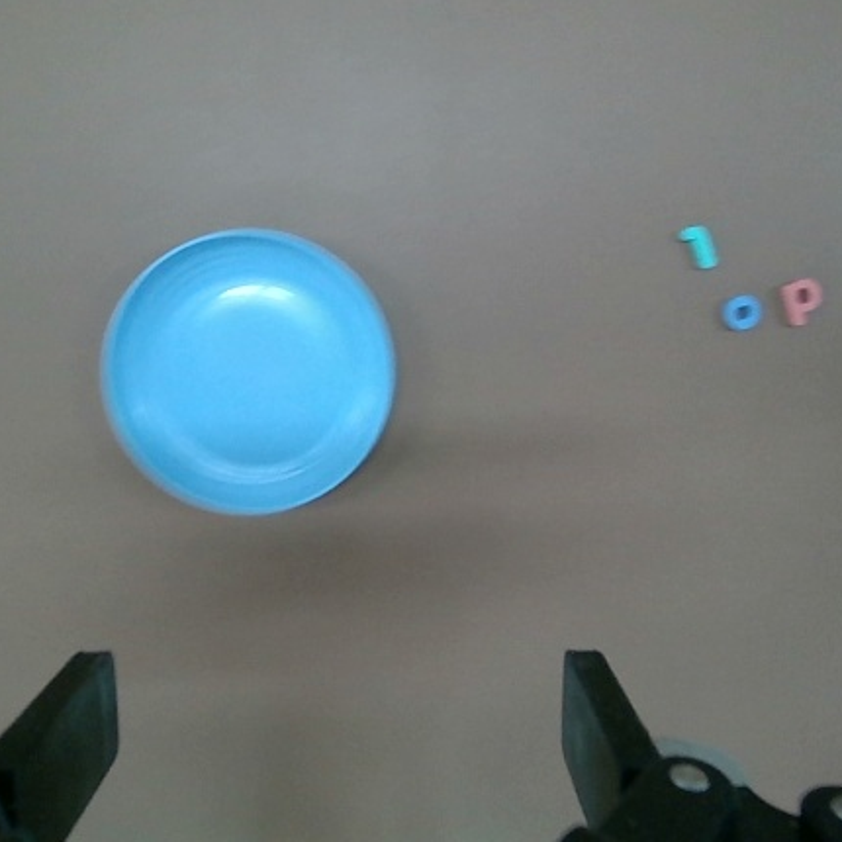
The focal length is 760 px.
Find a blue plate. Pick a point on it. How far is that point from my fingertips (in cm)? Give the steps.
Where the fingertips would meet: at (342, 667), depth ≈ 16.4 cm
Blue plate: at (247, 357), depth ≈ 54.0 cm
Ahead = object depth - fingertip depth = 54.0 - 16.4 = 37.6 cm
Right of the fingertips ≈ -9.1 cm
Down from the fingertips ≈ -7.9 cm
Distance = sqrt(ahead^2 + right^2 + down^2) = sqrt(37.6^2 + (-9.1)^2 + (-7.9)^2) = 39.5 cm
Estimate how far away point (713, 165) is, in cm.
54.2
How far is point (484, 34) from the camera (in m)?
0.523
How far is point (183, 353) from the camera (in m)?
0.537
